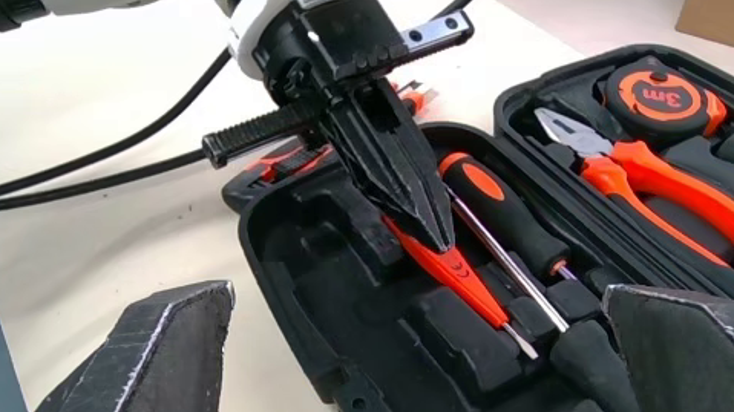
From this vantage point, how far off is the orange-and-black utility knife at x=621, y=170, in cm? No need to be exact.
29 cm
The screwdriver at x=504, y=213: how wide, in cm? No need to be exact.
2 cm
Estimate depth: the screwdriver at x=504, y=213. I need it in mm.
282 mm
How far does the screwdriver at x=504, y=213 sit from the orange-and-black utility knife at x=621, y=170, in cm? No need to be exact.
6 cm
